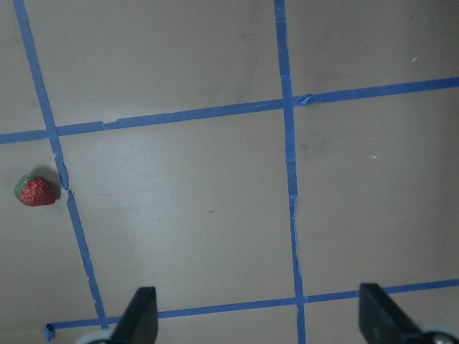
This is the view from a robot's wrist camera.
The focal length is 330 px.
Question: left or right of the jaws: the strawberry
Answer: The answer is left.

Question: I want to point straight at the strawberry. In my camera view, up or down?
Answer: Direction: up.

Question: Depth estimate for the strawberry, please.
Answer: 32.9 centimeters.

